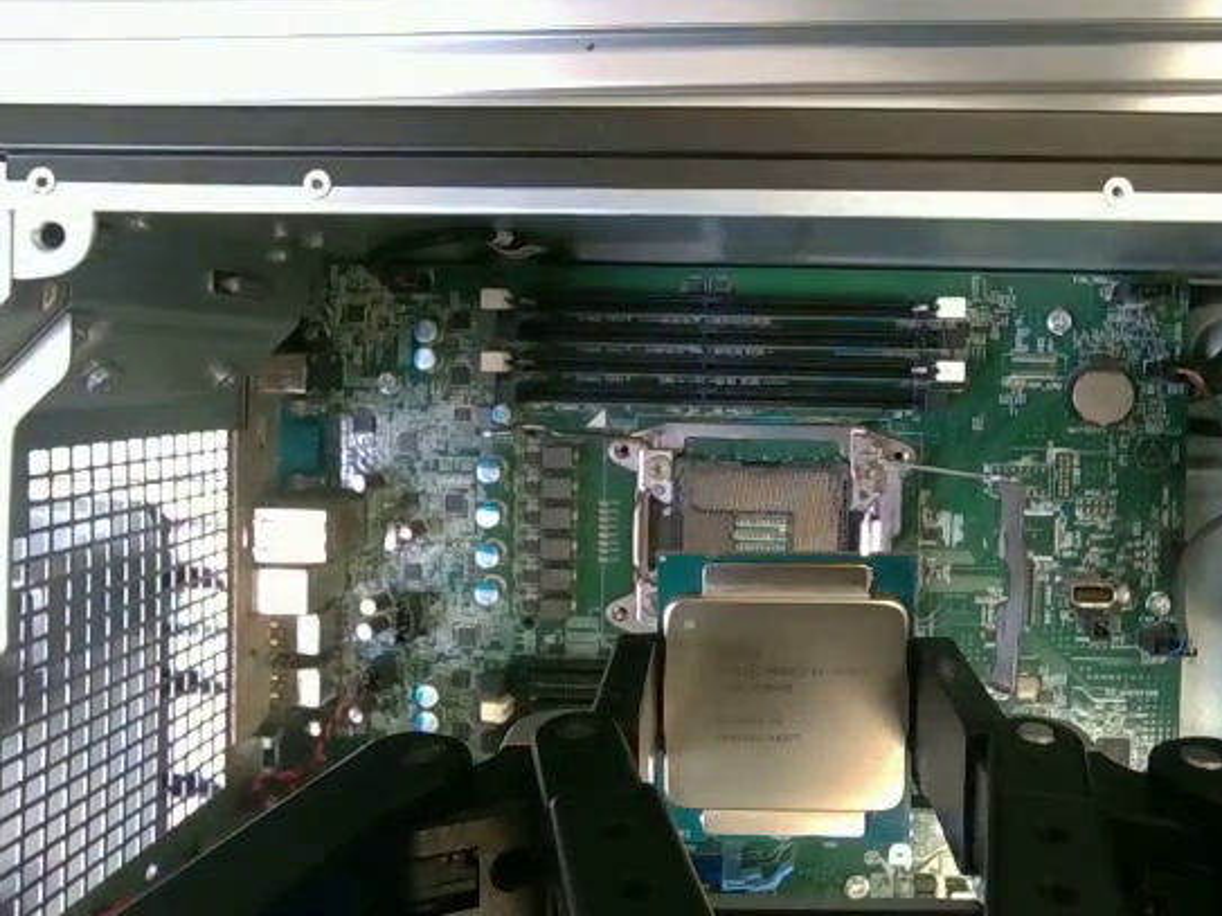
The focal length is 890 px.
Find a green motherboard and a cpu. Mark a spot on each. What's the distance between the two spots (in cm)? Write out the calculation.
Green motherboard: pixel (1027, 399), depth ≈ 30.2 cm
Cpu: pixel (784, 701), depth ≈ 14.2 cm
Difference in the image plane ≈ 10.5 cm
Depth difference = 30.2 − 14.2 = 16.0 cm
Total distance = √(difference in the image plane² + depth difference²) = √(10.5² + 16.0²) = 19.1 cm
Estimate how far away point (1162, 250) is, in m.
0.26
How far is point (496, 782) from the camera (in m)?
0.10
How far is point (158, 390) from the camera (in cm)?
22.1
